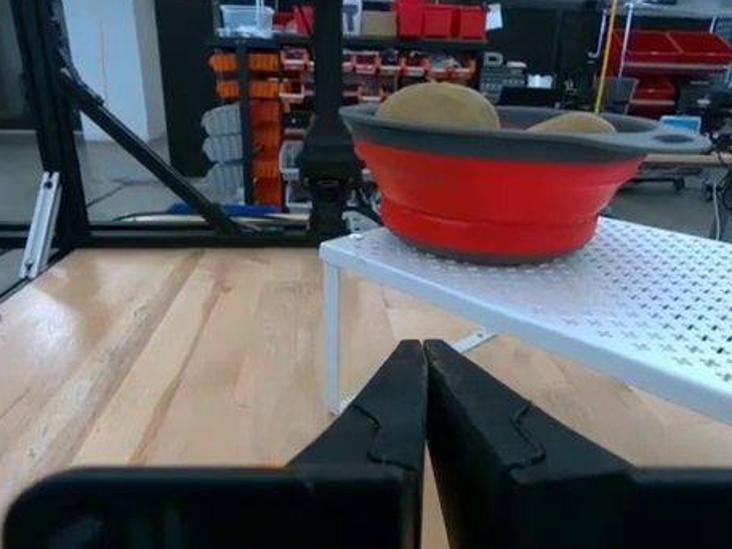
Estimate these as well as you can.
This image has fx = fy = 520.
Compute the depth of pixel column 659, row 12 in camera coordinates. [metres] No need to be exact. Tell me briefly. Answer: Pixel column 659, row 12 appears at a camera distance of 4.9m.
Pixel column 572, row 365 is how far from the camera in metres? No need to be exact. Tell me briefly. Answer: The estimated depth of pixel column 572, row 365 from the camera is 0.5m.
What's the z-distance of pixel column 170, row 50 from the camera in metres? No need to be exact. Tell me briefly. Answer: The camera is separated from pixel column 170, row 50 by 4.5m.
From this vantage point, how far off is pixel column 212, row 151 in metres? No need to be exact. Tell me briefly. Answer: The depth of pixel column 212, row 151 is 2.9m.
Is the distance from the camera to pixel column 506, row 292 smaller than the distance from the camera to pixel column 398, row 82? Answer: Yes.
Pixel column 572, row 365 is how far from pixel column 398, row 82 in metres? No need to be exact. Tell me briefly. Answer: Between pixel column 398, row 82 and pixel column 572, row 365, the distance is 2.1m.
